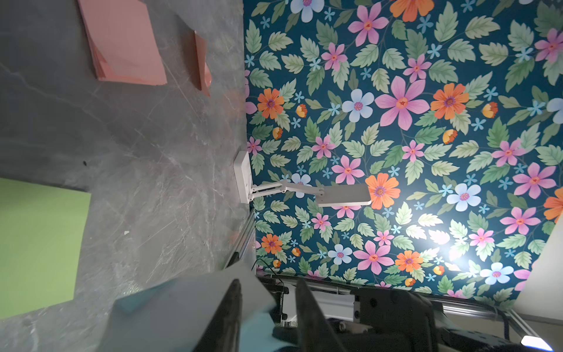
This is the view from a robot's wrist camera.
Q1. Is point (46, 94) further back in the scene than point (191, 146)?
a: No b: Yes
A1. a

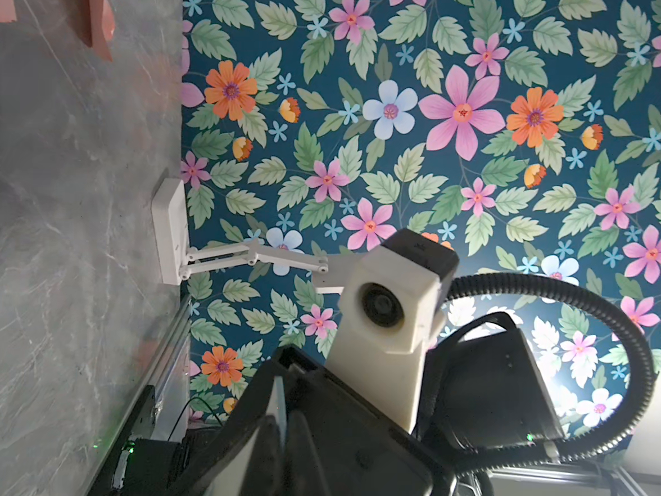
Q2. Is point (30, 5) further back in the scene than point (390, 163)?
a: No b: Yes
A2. a

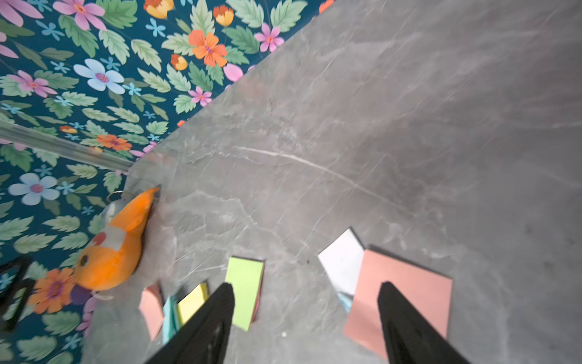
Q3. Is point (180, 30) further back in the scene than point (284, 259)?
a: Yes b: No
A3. a

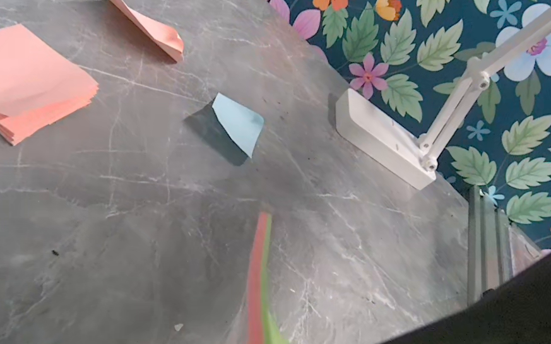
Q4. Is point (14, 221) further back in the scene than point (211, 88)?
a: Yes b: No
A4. b

